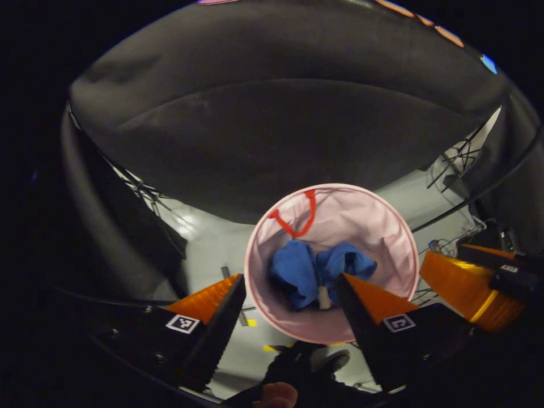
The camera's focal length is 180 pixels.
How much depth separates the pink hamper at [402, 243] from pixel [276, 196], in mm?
339mm.
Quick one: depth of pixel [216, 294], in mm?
110mm.
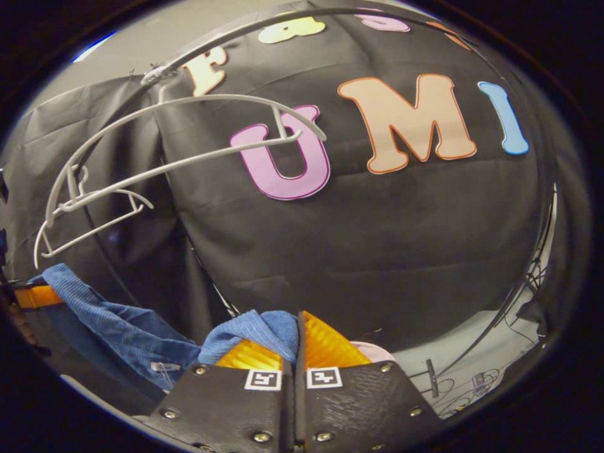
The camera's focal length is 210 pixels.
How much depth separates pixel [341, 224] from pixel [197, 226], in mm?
118mm.
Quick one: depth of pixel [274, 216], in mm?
640mm.
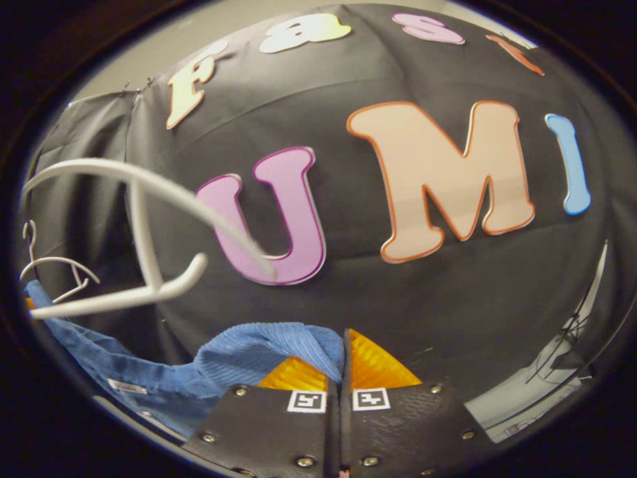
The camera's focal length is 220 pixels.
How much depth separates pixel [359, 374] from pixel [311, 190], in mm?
282mm.
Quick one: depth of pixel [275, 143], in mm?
359mm.
